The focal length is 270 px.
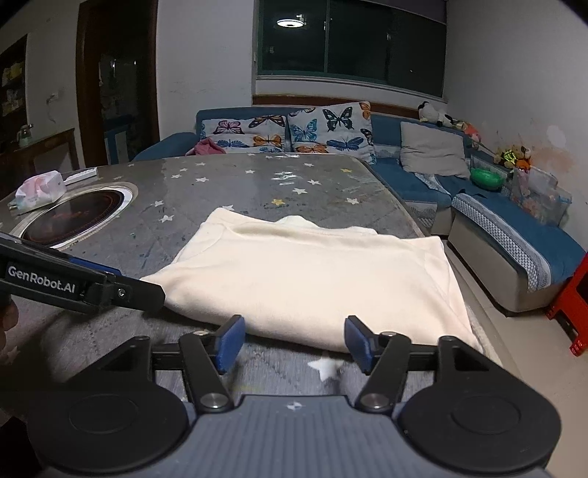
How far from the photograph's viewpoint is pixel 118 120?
2.73m

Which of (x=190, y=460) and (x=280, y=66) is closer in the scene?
(x=190, y=460)

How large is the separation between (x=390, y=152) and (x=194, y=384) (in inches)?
87.45

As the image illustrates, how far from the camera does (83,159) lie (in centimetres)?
193.5

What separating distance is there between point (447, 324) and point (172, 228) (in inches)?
12.83

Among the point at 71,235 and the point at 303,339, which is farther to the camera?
the point at 71,235

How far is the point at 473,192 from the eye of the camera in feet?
4.92

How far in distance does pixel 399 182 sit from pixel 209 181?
1378 mm

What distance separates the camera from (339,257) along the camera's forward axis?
0.25 metres

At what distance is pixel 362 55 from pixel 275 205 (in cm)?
286.2

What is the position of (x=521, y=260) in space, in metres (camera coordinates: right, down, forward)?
(1.045, 0.031, 0.932)

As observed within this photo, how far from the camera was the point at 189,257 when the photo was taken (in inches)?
9.18

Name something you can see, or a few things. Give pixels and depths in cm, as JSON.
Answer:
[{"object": "blue sofa", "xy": [515, 228], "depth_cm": 107.3}]

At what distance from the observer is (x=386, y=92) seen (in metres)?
2.31

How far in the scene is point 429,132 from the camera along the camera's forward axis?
1858 millimetres

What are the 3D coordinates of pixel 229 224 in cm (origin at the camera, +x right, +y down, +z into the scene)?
(-7.4, -3.3, 30.5)

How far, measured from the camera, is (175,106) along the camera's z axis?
182.5cm

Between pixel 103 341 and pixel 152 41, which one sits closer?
pixel 103 341
